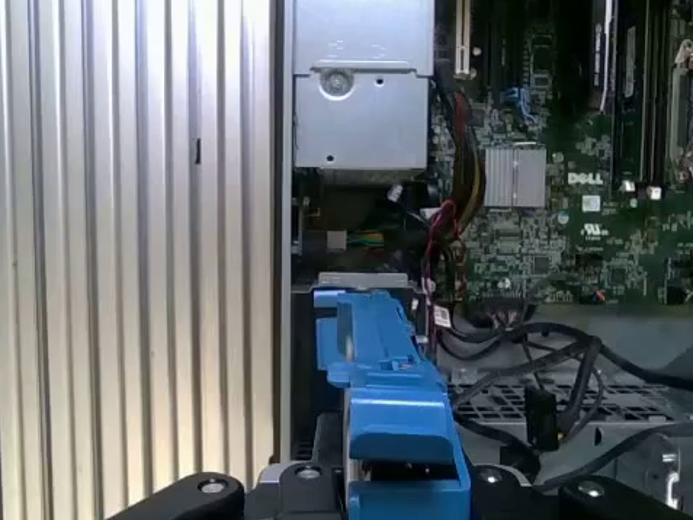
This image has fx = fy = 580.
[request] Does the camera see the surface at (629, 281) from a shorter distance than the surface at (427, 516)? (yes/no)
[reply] No.
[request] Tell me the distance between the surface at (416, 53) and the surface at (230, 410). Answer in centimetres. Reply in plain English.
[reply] It comes to 32.2 centimetres.
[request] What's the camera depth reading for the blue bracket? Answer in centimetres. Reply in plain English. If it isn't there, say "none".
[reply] That's 11.0 centimetres.
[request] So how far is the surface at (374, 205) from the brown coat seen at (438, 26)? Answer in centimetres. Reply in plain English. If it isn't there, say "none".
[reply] none
